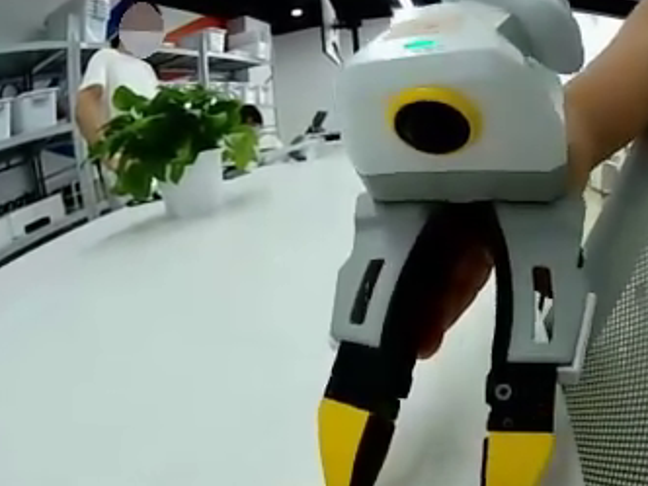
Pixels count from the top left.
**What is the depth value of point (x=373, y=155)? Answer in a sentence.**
Point (x=373, y=155) has a depth from the camera of 13.0 cm.

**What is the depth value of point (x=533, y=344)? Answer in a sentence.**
Point (x=533, y=344) has a depth from the camera of 11.7 cm.

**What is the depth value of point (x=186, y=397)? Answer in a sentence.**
Point (x=186, y=397) has a depth from the camera of 22.6 cm.

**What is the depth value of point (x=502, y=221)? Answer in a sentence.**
Point (x=502, y=221) has a depth from the camera of 14.0 cm.

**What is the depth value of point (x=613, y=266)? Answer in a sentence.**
Point (x=613, y=266) has a depth from the camera of 20.6 cm.

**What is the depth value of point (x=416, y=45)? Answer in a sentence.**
Point (x=416, y=45) has a depth from the camera of 10.8 cm.

